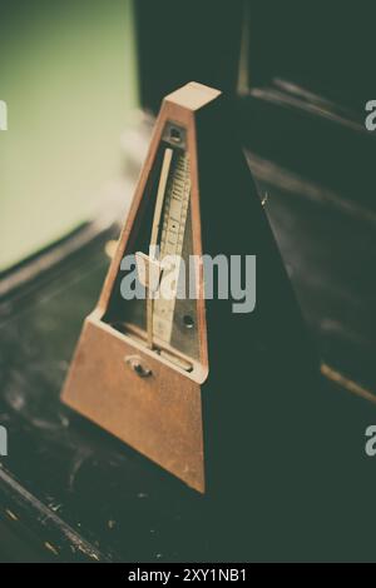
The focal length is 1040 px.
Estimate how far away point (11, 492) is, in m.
0.624
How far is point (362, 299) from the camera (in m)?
0.732
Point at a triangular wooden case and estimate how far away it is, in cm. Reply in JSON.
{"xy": [202, 345], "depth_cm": 57.2}
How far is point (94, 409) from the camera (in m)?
0.649
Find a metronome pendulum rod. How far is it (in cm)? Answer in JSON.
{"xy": [154, 238], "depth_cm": 56.3}
